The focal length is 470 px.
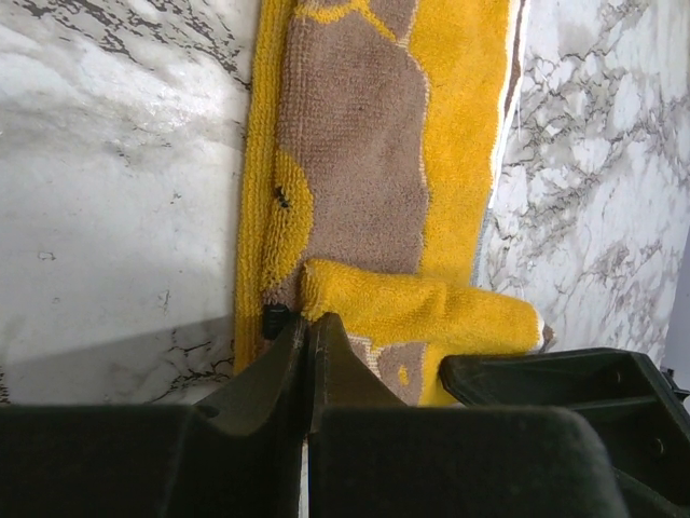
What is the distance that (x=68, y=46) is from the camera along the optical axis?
101 mm

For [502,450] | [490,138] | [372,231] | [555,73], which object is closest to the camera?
[502,450]

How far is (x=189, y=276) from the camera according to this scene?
13.1cm

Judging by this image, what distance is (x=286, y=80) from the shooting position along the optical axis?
132 mm

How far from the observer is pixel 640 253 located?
49.7cm

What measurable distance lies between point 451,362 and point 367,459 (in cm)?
16.2

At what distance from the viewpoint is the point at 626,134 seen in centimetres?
38.8

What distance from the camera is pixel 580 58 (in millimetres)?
295

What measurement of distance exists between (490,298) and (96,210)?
0.475 ft

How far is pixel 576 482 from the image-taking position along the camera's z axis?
3.0 cm

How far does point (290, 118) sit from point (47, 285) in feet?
0.247

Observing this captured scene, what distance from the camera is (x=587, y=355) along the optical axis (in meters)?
0.195

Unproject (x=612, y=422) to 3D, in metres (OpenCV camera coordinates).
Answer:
(0.104, 0.064, 0.181)

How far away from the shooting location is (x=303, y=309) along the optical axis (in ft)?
0.465

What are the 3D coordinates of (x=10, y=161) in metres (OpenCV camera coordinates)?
(-0.071, -0.021, 0.097)

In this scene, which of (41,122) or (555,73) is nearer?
(41,122)

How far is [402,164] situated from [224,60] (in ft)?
0.229

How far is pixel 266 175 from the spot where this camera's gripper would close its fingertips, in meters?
0.048

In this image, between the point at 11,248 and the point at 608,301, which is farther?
the point at 608,301

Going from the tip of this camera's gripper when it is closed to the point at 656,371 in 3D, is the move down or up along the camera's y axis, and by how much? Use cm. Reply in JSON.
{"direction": "down", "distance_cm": 2.6}

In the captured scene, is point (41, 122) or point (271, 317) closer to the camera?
point (41, 122)

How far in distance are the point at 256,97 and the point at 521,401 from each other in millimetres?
146

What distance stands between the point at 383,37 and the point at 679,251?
0.683 metres

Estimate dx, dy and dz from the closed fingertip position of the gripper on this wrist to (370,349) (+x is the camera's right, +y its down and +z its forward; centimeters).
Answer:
(1.9, 1.0, 1.1)

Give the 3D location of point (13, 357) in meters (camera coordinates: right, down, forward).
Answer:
(-0.075, 0.022, 0.103)

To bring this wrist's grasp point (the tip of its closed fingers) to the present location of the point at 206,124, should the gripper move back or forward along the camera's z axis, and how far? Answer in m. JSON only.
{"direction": "back", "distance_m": 0.022}

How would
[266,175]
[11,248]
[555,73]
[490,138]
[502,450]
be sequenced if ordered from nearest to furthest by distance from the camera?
[502,450]
[11,248]
[266,175]
[490,138]
[555,73]
